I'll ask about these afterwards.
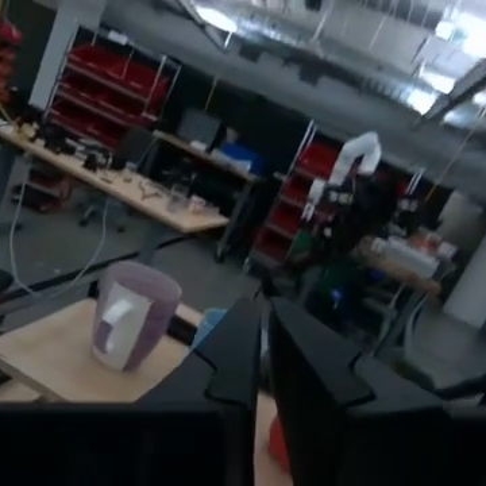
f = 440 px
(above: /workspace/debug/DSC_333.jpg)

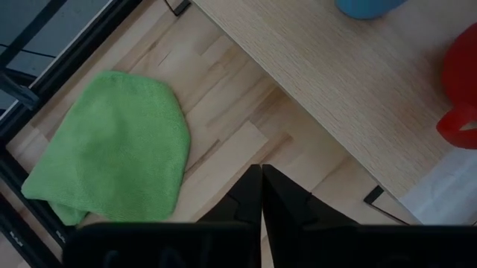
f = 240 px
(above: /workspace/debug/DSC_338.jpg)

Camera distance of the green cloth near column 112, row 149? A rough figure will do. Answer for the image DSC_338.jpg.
Depth: 0.34 m.
